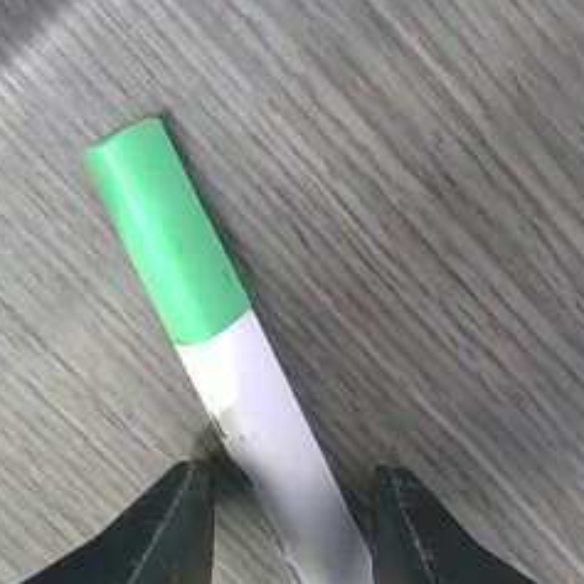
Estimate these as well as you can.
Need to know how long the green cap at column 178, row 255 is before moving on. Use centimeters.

My estimate is 3.0 cm.

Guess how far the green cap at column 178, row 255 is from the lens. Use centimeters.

13.2 cm, roughly.

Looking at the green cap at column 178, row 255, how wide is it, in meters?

Best guess: 0.012 m.

